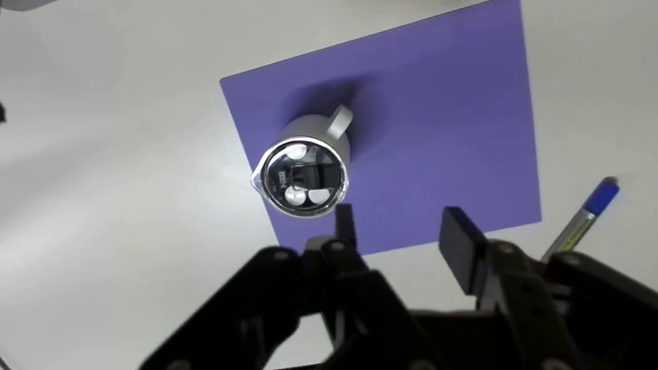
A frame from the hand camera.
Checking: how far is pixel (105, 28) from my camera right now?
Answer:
About 16.4 in
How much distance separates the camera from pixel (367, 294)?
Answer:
About 3.7 in
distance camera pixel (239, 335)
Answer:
About 3.4 in
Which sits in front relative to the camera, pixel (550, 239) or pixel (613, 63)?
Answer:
Pixel (613, 63)
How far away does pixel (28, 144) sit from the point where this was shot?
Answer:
About 18.7 in
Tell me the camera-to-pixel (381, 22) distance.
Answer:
About 15.6 in
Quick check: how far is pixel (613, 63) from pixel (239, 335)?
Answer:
About 18.6 in
